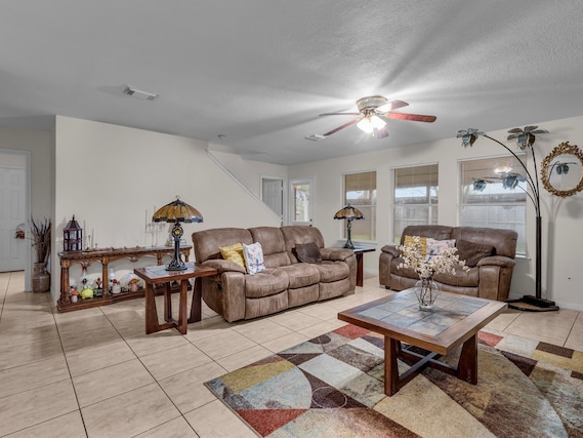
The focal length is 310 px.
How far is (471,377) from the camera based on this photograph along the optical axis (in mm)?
2313

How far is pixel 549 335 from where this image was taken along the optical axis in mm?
3264

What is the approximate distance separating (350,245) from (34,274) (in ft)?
16.5

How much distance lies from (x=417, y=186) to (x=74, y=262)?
18.3 feet

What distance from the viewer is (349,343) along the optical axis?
9.76ft

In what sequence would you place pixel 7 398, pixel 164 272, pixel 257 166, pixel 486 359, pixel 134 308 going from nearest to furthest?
pixel 7 398 < pixel 486 359 < pixel 164 272 < pixel 134 308 < pixel 257 166

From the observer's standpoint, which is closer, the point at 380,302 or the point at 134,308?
the point at 380,302

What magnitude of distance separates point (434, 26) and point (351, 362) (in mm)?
2547

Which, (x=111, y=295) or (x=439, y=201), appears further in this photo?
(x=439, y=201)

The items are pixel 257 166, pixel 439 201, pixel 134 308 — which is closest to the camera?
pixel 134 308

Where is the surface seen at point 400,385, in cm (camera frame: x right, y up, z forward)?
(76, -116, 222)

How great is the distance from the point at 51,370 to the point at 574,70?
16.3 ft

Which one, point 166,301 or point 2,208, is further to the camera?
point 2,208

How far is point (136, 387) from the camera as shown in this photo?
7.23 ft

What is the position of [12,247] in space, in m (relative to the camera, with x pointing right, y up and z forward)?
(-5.74, -0.59, 6.27)

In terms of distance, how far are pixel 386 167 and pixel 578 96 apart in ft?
9.80

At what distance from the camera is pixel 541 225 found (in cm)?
435

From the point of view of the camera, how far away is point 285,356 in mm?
2685

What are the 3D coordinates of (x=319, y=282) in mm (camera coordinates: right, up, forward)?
(363, -847, 4184)

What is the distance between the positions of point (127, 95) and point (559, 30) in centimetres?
375

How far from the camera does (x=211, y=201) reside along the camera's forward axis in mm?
5457

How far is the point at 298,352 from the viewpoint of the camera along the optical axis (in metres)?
2.77

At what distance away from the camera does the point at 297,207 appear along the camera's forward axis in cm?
805
